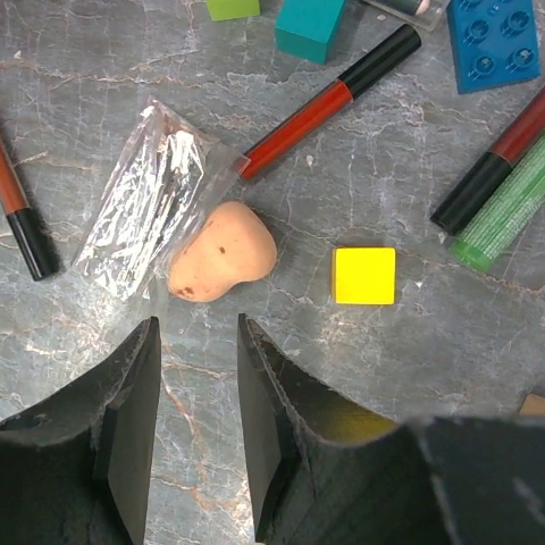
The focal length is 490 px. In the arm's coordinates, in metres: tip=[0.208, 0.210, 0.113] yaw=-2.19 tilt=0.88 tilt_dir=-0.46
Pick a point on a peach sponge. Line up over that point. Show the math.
Peach sponge: pixel (223, 253)
Going straight down, the gripper lands at: (237, 302)
Gap right in the picture ≈ -0.002 m
Gap up in the picture ≈ 0.025 m
Picture right, in the arm's axes = (cos(yaw), sin(yaw)) = (cos(-2.19), sin(-2.19)) = (-0.580, -0.814)
Picture up, in the arm's axes = (-sin(yaw), cos(yaw)) = (0.814, -0.580)
Move = gap right × picture right + gap up × picture up = -0.002 × (-0.580, -0.814) + 0.025 × (0.814, -0.580) = (0.022, -0.013) m
Target = tip + move = (0.208, 0.210) + (0.022, -0.013) = (0.230, 0.197) m
Length of the move = √(0.022² + (-0.013)²) = 0.026 m
Lined up before the move (within 0.02 m)? 0.026 ≥ 0.02, so no
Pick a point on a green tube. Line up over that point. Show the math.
Green tube: pixel (519, 199)
Going straight down, the gripper lands at: (237, 302)
Gap right in the picture ≈ 0.124 m
Gap up in the picture ≈ 0.048 m
Picture right, in the arm's axes = (cos(yaw), sin(yaw)) = (cos(-2.19), sin(-2.19)) = (-0.580, -0.814)
Picture up, in the arm's axes = (-sin(yaw), cos(yaw)) = (0.814, -0.580)
Move = gap right × picture right + gap up × picture up = 0.124 × (-0.580, -0.814) + 0.048 × (0.814, -0.580) = (-0.033, -0.129) m
Target = tip + move = (0.208, 0.210) + (-0.033, -0.129) = (0.175, 0.081) m
Length of the move = √((-0.033)² + (-0.129)²) = 0.133 m
Lined up before the move (within 0.02 m)? 0.133 ≥ 0.02, so no
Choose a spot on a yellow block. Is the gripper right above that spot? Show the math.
Yellow block: pixel (363, 276)
Going straight down, the gripper lands at: (237, 302)
Gap right in the picture ≈ 0.060 m
Gap up in the picture ≈ 0.014 m
Picture right, in the arm's axes = (cos(yaw), sin(yaw)) = (cos(-2.19), sin(-2.19)) = (-0.580, -0.814)
Picture up, in the arm's axes = (-sin(yaw), cos(yaw)) = (0.814, -0.580)
Move = gap right × picture right + gap up × picture up = 0.060 × (-0.580, -0.814) + 0.014 × (0.814, -0.580) = (-0.023, -0.057) m
Target = tip + move = (0.208, 0.210) + (-0.023, -0.057) = (0.185, 0.153) m
Length of the move = √((-0.023)² + (-0.057)²) = 0.061 m
Lined up (within 0.02 m)? 0.061 ≥ 0.02, so no
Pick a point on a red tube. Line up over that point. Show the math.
Red tube: pixel (326, 101)
Going straight down, the gripper lands at: (237, 302)
Gap right in the picture ≈ 0.043 m
Gap up in the picture ≈ 0.096 m
Picture right, in the arm's axes = (cos(yaw), sin(yaw)) = (cos(-2.19), sin(-2.19)) = (-0.580, -0.814)
Picture up, in the arm's axes = (-sin(yaw), cos(yaw)) = (0.814, -0.580)
Move = gap right × picture right + gap up × picture up = 0.043 × (-0.580, -0.814) + 0.096 × (0.814, -0.580) = (0.053, -0.091) m
Target = tip + move = (0.208, 0.210) + (0.053, -0.091) = (0.261, 0.119) m
Length of the move = √(0.053² + (-0.091)²) = 0.105 m
Lined up before the move (within 0.02 m)? 0.105 ≥ 0.02, so no
